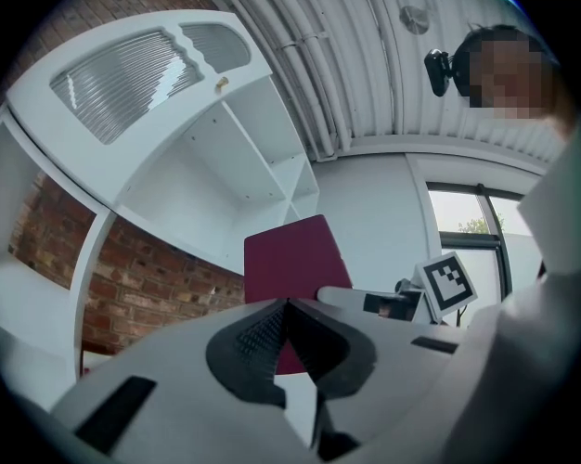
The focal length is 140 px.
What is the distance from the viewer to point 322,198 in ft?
4.27

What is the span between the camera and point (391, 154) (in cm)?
123.7

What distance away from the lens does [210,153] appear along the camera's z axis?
40.4 centimetres

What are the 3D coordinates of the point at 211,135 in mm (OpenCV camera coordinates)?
(-237, -289, 337)

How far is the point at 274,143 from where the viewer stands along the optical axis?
646mm

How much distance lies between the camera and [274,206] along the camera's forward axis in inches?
21.57

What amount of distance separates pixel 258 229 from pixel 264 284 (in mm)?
346

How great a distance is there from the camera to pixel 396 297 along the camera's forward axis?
12.1cm

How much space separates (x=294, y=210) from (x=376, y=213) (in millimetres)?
783

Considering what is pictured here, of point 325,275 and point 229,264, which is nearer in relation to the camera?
point 325,275

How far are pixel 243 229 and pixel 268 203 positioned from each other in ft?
0.49

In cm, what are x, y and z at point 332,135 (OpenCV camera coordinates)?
(48.5, -110.6, 137.5)

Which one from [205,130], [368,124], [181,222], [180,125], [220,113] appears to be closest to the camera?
[180,125]

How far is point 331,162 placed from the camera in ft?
4.95

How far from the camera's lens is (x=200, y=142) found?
36.4 centimetres

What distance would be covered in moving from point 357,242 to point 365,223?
17.8cm

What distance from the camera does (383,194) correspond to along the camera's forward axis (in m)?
1.07

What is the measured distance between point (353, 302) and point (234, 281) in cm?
69.9

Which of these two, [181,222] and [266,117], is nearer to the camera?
[181,222]

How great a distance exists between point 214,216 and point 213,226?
4.2 centimetres

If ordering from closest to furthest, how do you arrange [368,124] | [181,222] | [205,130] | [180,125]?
[180,125]
[205,130]
[181,222]
[368,124]

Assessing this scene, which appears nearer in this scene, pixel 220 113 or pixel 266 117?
pixel 220 113

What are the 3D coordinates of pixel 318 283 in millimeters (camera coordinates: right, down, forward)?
(39, 70, 183)
